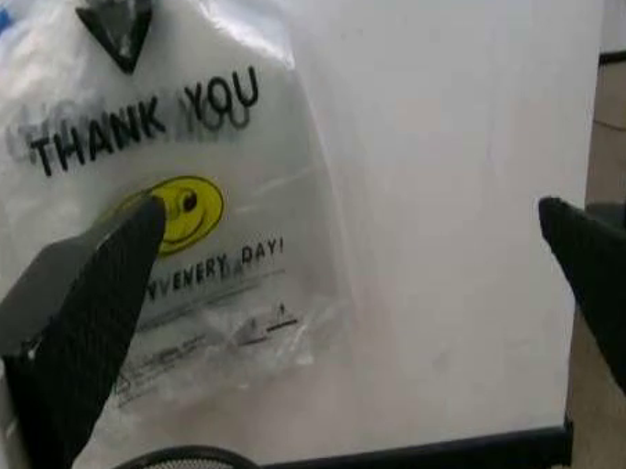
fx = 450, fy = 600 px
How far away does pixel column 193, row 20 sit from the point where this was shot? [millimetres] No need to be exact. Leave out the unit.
433
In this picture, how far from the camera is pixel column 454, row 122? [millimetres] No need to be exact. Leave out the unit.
523
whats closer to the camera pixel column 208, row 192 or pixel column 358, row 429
pixel column 208, row 192
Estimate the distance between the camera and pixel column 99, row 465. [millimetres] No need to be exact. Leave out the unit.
608
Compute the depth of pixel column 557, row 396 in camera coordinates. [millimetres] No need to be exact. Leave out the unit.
645
